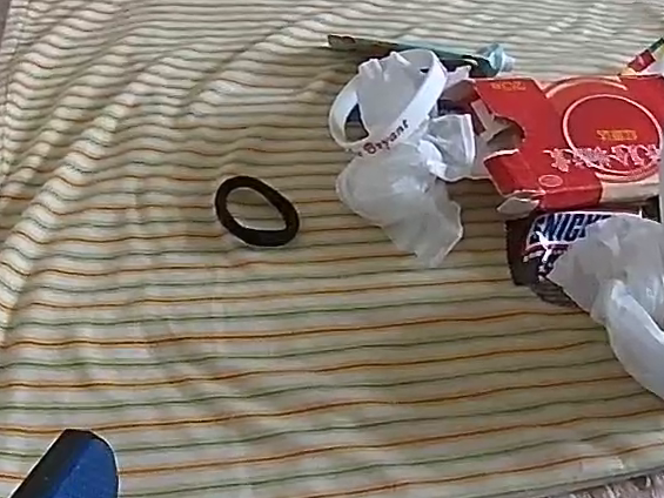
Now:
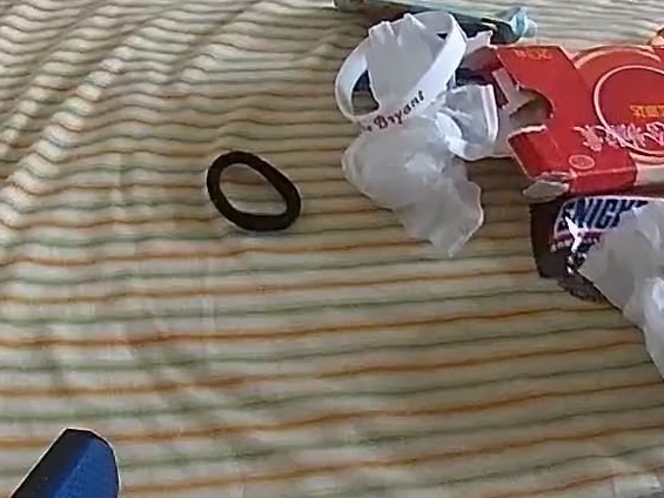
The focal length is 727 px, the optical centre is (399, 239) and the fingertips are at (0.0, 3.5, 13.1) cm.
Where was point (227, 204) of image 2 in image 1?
[234, 222]
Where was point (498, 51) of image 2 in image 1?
[476, 84]
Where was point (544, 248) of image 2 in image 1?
[518, 259]
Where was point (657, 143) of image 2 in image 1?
[621, 164]
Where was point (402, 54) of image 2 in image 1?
[388, 88]
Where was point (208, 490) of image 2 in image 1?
[217, 470]
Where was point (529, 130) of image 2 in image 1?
[502, 154]
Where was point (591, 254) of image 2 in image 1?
[559, 262]
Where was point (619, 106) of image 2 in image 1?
[587, 131]
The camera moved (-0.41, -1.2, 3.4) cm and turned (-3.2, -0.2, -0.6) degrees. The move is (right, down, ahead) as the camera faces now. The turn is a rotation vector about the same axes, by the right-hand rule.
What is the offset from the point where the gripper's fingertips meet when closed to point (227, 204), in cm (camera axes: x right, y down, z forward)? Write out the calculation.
In image 1: (234, 222)
Lens distortion: small
With the camera's turn undone = (234, 222) rotated by (3.2, 0.2, 0.6) degrees = (237, 180)
Shift in y = 180 - 204 = -24 px
Pixels from centre = 180 - 239 = -59 px
Depth = (focal length * move down - pixels from centre * move ahead) / shift = (727 * (-1.2) - (-59) * 3.4) / (-24) = (-872.4 - (-200.6)) / (-24) = -671.8 / (-24) = 28.0 cm
Right of the camera = (x - centre x) * depth / focal length = (227 - 399) * 28.0 / 727 = -6.6 cm
Down from the camera = (y - centre y) * depth / focal length = (204 - 239) * 28.0 / 727 = -1.3 cm
Offset = (right, down, depth) - fingertips = (-6.6, -1.3, 28.0) - (0.0, 3.5, 13.1) = (-6.6, -4.8, 14.9) cm
Between the fingers? no
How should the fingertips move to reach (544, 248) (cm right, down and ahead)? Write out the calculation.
In image 1: (518, 259)
Lens distortion: small
With the camera's turn undone = (518, 259) rotated by (3.2, 0.2, 0.6) degrees = (521, 220)
Shift in y = 220 - 248 = -28 px
Pixels from centre = 220 - 239 = -19 px
Depth = (focal length * move down - pixels from centre * move ahead) / shift = (727 * (-1.2) - (-19) * 3.4) / (-28) = (-872.4 - (-64.6)) / (-28) = -807.8 / (-28) = 28.8 cm
Right of the camera = (x - centre x) * depth / focal length = (544 - 399) * 28.8 / 727 = 5.7 cm
Down from the camera = (y - centre y) * depth / focal length = (248 - 239) * 28.8 / 727 = 0.4 cm
Offset = (right, down, depth) - fingertips = (5.7, 0.4, 28.8) - (0.0, 3.5, 13.1) = (5.7, -3.1, 15.7) cm
Between the fingers? no
